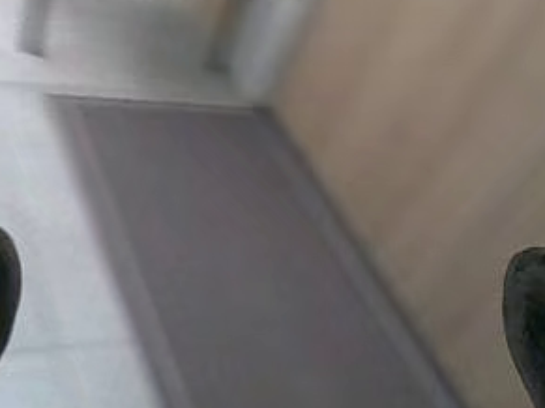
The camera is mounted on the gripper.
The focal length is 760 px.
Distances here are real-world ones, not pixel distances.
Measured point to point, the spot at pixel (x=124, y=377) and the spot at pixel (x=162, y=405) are 6.4 cm apart.
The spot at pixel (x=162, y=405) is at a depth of 100.5 cm.
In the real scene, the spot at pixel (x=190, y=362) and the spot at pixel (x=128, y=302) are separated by 13.3 cm, point to point.
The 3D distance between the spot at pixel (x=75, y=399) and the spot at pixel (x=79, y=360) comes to 6.3 cm.
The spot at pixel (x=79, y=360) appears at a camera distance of 100.9 cm.
